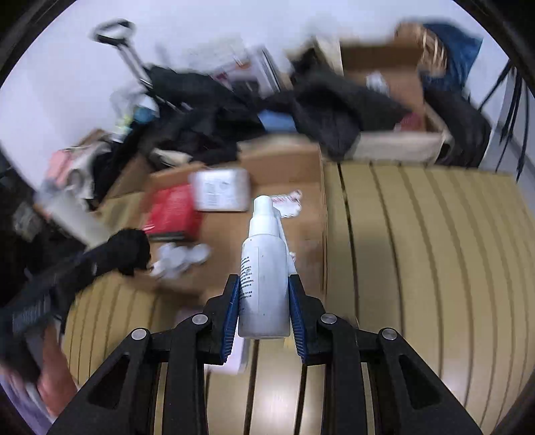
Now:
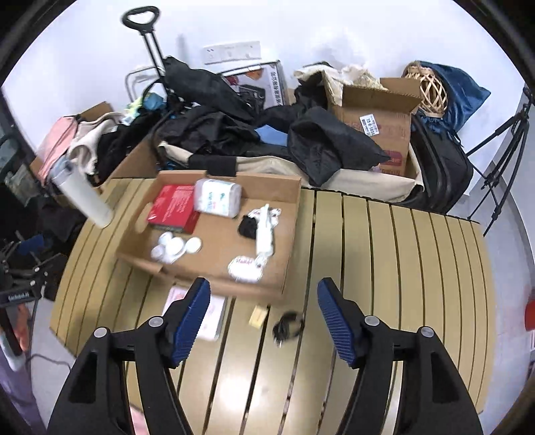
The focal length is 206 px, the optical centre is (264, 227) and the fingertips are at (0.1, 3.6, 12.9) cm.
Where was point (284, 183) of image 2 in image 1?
[299, 158]
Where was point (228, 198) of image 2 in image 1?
[233, 187]
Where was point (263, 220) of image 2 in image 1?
[282, 207]
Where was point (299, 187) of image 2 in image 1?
[319, 161]
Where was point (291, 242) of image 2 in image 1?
[323, 229]
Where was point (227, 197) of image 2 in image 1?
[232, 187]
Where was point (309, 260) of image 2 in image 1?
[350, 249]
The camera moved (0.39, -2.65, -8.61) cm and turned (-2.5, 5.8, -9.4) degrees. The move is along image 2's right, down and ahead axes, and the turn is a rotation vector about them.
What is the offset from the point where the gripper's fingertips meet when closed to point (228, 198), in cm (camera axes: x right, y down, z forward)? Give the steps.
Same point in image 1: (233, 187)
Lens distortion: small
With the camera's turn undone = (233, 187) rotated by (2.5, -5.8, 9.4) degrees = (219, 170)
Parallax in y = 170 - 198 = -28 px
Pixels from centre = 170 - 227 = -57 px
Depth = (focal length · move down - pixels from centre · move ahead) / parallax = (206 · (-2.65) - (-57) · (-8.61)) / (-28) = (-545.9 - 490.77) / (-28) = -1036.67 / (-28) = 37.0 cm
Right of the camera = (x - centre x) · depth / focal length = (228 - 264) · 37.0 / 206 = -6.5 cm
Down from the camera = (y - centre y) · depth / focal length = (198 - 227) · 37.0 / 206 = -5.2 cm
Offset = (right, down, depth) - fingertips = (-6.5, -5.2, 37.0) - (0.1, 3.6, 12.9) = (-6.6, -8.8, 24.1) cm
If I closed now, would that point be between the fingertips? no
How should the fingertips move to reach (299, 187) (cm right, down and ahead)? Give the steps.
Same point in image 1: (319, 161)
Lens distortion: too large to triangulate
Depth by eye ≈ 34.9 cm
Right of the camera ≈ 6.1 cm
Down from the camera ≈ -6.8 cm
Offset = (right, down, depth) - fingertips = (6.1, -6.8, 34.9) - (0.1, 3.6, 12.9) = (6.0, -10.4, 22.0) cm
If I closed now, would that point be between the fingertips? no
